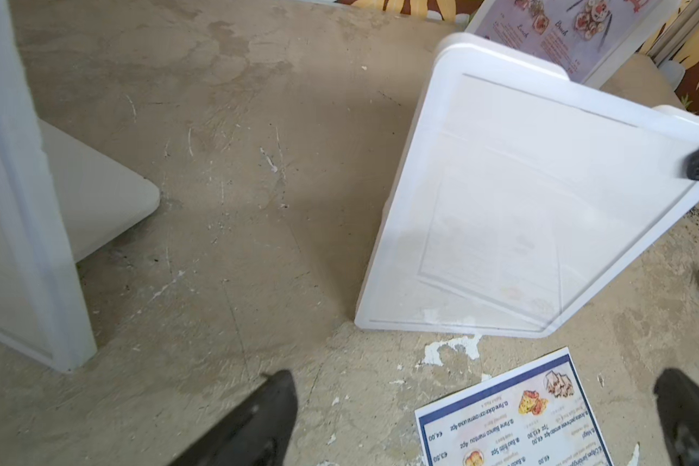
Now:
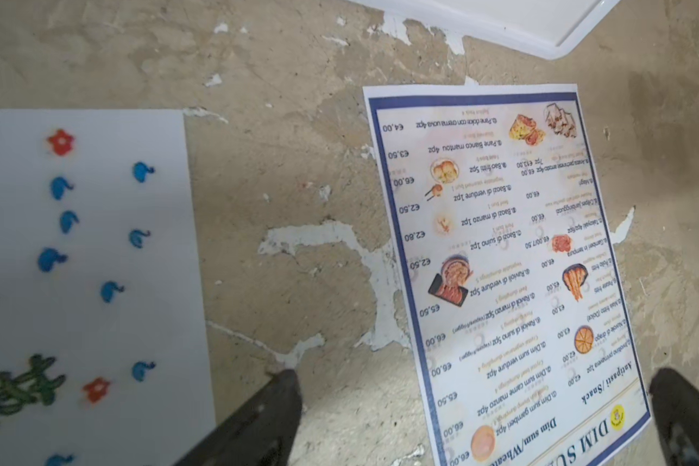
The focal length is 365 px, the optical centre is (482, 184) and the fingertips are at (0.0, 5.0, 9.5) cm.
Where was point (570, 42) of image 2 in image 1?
[561, 319]
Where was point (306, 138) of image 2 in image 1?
[382, 462]
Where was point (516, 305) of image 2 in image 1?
out of view
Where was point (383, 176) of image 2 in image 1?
out of view
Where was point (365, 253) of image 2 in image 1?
out of view
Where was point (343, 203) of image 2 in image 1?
out of view
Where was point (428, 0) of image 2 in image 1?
[454, 324]
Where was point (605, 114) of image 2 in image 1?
[596, 363]
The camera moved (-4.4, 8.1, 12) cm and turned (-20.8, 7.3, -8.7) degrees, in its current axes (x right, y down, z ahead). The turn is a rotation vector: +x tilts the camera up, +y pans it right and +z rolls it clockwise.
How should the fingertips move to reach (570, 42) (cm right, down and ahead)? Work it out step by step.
Match in image 1: (561, 319)
Lens distortion: small, but non-square pixels can throw off triangulation
Depth by eye ≈ 22.5 cm
Right of the camera ≈ 5.4 cm
Down from the camera ≈ -8.2 cm
Offset = (right, down, depth) − fingertips = (5.4, -8.2, 22.5) − (0.0, 5.0, 9.5) = (5.4, -13.2, 13.0) cm
Is that point where the fingertips would close? no
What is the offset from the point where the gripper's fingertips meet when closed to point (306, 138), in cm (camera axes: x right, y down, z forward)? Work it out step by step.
Match in image 1: (382, 462)
Lens distortion: small, but non-square pixels can throw off triangulation
Depth by eye ≈ 15.0 cm
Right of the camera = (x − centre x) × depth ÷ focal length = (306 − 482) × 15.0 ÷ 365 = -7.2 cm
Down from the camera = (y − centre y) × depth ÷ focal length = (138 − 184) × 15.0 ÷ 365 = -1.9 cm
Offset = (right, down, depth) − fingertips = (-7.2, -1.9, 15.0) − (0.0, 5.0, 9.5) = (-7.2, -6.9, 5.5) cm
Is that point where the fingertips would close? no
